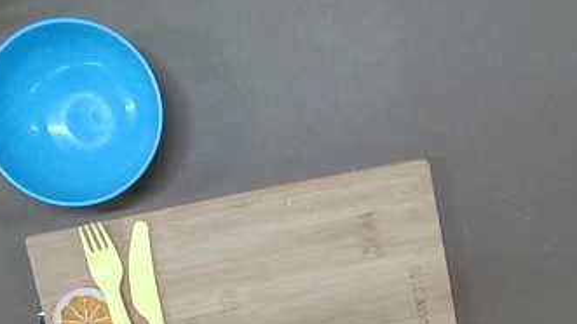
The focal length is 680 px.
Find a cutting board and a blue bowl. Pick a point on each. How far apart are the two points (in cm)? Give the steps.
Cutting board: pixel (304, 291), depth ≈ 55.1 cm
Blue bowl: pixel (68, 94), depth ≈ 52.6 cm
Gap in the image plane ≈ 24.0 cm
Depth gap = 55.1 - 52.6 = 2.5 cm
Distance = √(gap in the image plane² + depth gap²) = √(24.0² + 2.5²) = 24.1 cm
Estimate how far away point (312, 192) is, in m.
0.542
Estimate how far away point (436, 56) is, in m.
0.543
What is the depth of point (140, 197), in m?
0.551
